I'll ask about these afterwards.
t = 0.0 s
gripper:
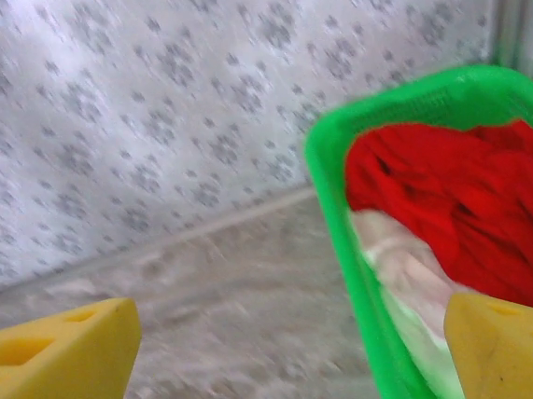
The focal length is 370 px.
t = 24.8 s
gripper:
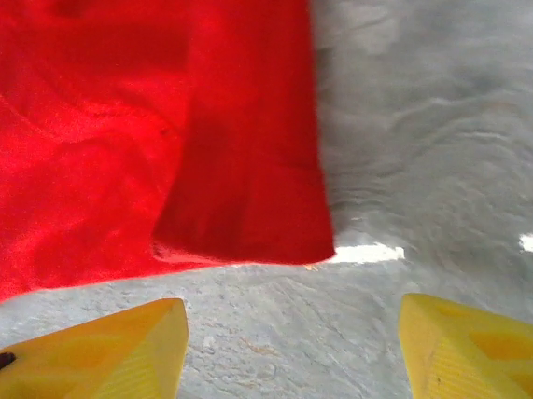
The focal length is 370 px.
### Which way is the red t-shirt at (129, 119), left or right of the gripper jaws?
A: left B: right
A

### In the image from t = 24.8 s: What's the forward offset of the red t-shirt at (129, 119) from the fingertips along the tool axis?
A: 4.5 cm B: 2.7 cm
A

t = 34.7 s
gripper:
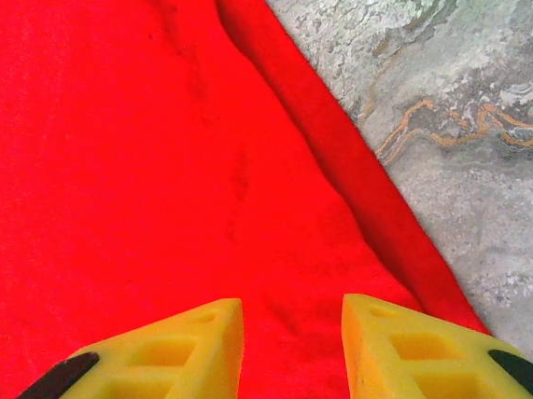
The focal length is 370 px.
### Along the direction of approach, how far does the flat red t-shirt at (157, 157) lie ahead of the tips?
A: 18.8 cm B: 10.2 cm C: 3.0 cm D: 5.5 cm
B

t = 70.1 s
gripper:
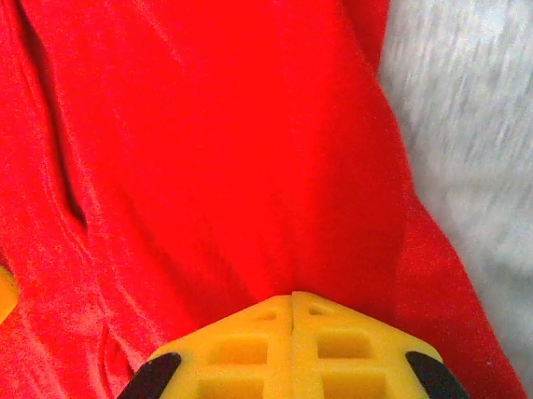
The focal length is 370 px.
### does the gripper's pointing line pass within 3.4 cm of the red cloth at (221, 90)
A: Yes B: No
B

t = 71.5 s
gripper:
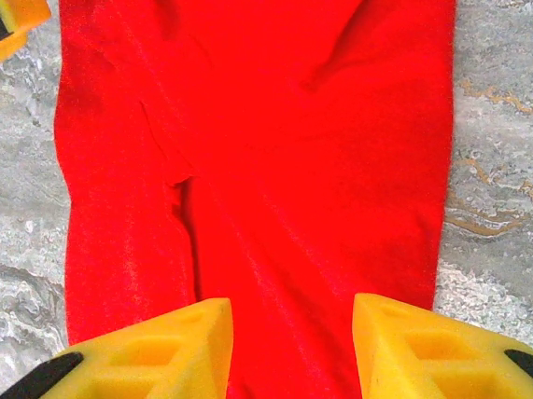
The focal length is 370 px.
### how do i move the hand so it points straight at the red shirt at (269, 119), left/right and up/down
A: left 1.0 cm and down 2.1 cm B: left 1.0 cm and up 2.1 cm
B

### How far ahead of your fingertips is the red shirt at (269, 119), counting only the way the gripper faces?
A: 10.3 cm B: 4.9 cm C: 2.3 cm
A

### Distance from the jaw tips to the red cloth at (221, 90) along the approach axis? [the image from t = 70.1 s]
2.1 cm

